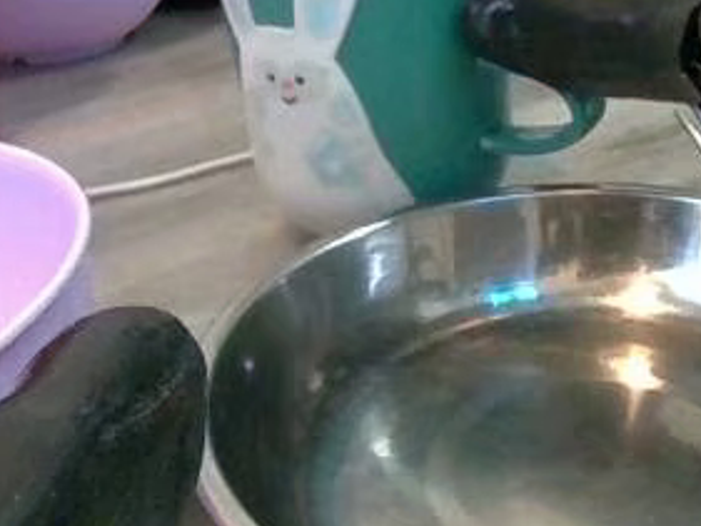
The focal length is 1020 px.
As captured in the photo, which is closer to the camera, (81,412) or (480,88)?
(81,412)

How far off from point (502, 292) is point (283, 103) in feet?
0.257

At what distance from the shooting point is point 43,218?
203 mm

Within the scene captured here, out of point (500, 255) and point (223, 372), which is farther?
point (500, 255)

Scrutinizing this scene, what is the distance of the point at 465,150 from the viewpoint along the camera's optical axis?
0.268 metres

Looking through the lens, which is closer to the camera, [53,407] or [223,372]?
[53,407]

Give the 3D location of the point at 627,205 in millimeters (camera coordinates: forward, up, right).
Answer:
(239, 14, 66)

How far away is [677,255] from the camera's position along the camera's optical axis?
0.767 ft

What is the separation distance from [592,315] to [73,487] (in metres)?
0.179

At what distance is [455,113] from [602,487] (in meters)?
0.109

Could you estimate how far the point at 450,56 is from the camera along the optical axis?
255 mm

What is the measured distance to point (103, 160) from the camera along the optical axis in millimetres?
377

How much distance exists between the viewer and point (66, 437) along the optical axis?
0.242 ft

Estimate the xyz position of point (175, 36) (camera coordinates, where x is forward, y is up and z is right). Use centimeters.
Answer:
(53.0, 11.4, -8.6)

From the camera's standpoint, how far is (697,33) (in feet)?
0.685

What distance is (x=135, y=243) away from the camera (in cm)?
31.1

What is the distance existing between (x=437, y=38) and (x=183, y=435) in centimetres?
17.6

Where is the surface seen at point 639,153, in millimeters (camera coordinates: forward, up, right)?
(345, 38, 100)

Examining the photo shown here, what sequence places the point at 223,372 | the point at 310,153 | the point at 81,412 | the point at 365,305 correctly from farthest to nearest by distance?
the point at 310,153 > the point at 365,305 > the point at 223,372 > the point at 81,412

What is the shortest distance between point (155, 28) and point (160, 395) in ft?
1.593

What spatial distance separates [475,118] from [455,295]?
5.6cm

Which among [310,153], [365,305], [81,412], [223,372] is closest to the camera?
[81,412]

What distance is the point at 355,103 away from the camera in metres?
0.259
